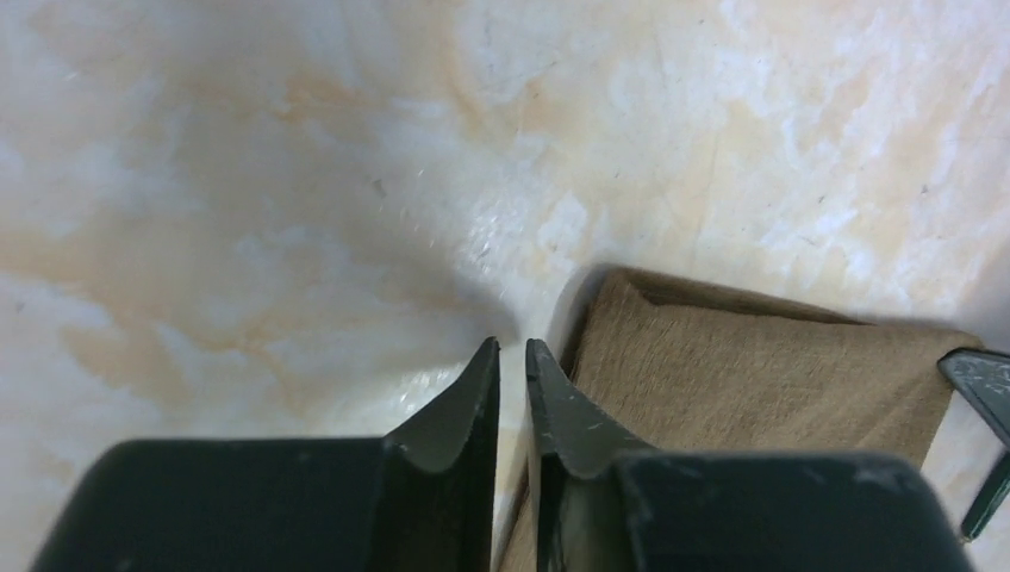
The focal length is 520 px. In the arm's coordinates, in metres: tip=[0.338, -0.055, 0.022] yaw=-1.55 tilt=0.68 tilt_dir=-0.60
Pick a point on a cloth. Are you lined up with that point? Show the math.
Cloth: at (721, 368)
Spot straight below the gripper: (513, 352)
Error right in the image: about 0.089 m
Error up in the image: about -0.027 m
Image right, in the arm's axes = (cos(yaw), sin(yaw)) = (cos(-1.55), sin(-1.55)) = (0.021, -1.000)
Image up, in the arm's axes = (-sin(yaw), cos(yaw)) = (1.000, 0.021)
Move = error right * image right + error up * image up = 0.089 * (0.021, -1.000) + (-0.027) * (1.000, 0.021) = (-0.025, -0.090) m
Target = tip + move = (0.338, -0.055) + (-0.025, -0.090) = (0.313, -0.145) m
Length of the move = sqrt((-0.025)^2 + (-0.090)^2) = 0.093 m
Lined up (within 0.02 m)? 0.093 >= 0.02, so no
